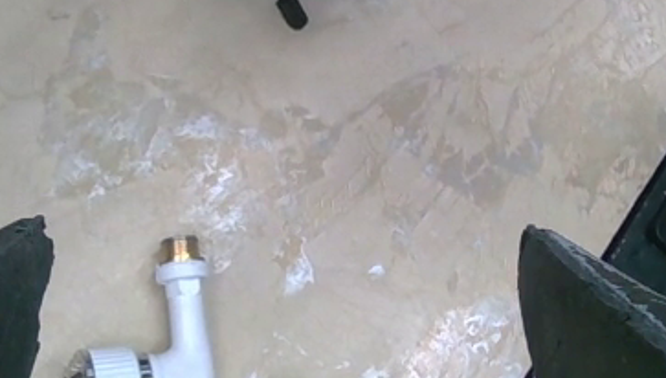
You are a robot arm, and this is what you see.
<question>What distance separates the spot at pixel column 321, row 285 from the camera in inches? Tell me briefly.</question>
<answer>Maybe 18.0 inches.</answer>
<question>Does the spot at pixel column 450, row 68 appear deeper in the image than the spot at pixel column 131, row 188? (yes/no)</question>
<answer>Yes.</answer>
<question>distance between the spot at pixel column 32, row 246 and the spot at pixel column 79, row 344 in inches? Tell me briefly.</question>
<answer>roughly 11.4 inches</answer>
<question>Could you estimate how far the spot at pixel column 32, row 246 is from the camera in inches? Tell me briefly.</question>
<answer>About 5.3 inches from the camera.</answer>
<question>Distance, the spot at pixel column 321, row 285 to the spot at pixel column 244, row 200 in inches? Tell me briefly.</question>
<answer>About 2.6 inches.</answer>
<question>What depth would a depth sensor at the camera report for the spot at pixel column 164, row 72 in inches? Tell me briefly.</question>
<answer>18.2 inches.</answer>
<question>Estimate the camera's range to the spot at pixel column 244, row 200. Give it in inches. Answer in a sentence.</question>
<answer>It's 17.9 inches away.</answer>
<question>Quick one: depth of the spot at pixel column 79, row 344 in inches? Tell me briefly.</question>
<answer>About 16.0 inches.</answer>
